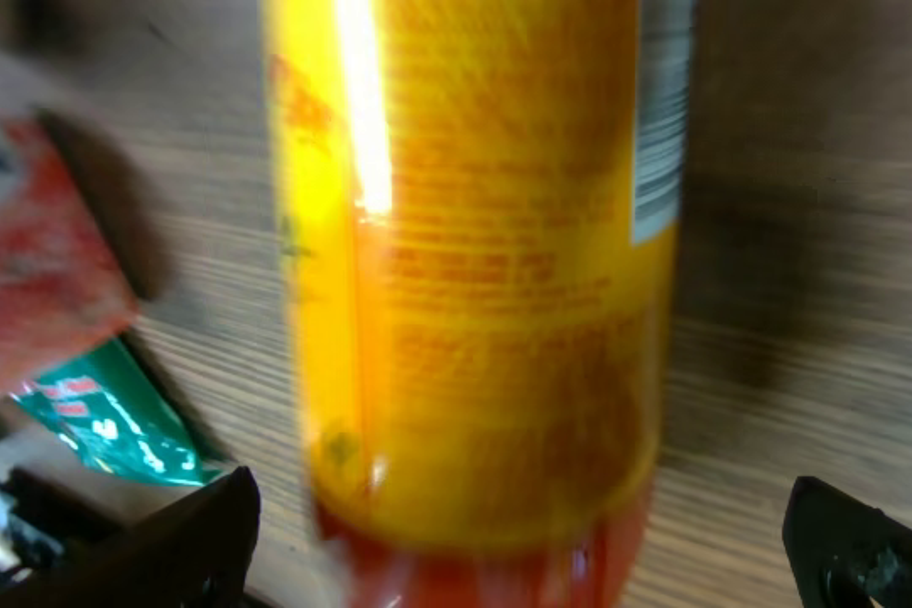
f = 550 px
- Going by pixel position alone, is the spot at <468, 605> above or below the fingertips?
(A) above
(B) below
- (B)
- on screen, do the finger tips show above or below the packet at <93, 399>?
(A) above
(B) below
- (B)
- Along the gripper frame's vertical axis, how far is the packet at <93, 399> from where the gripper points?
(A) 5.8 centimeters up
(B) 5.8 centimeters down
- (B)
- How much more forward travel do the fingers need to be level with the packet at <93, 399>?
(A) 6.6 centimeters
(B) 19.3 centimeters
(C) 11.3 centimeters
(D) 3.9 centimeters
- (C)
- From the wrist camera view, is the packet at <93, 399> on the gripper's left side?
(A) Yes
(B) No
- (A)
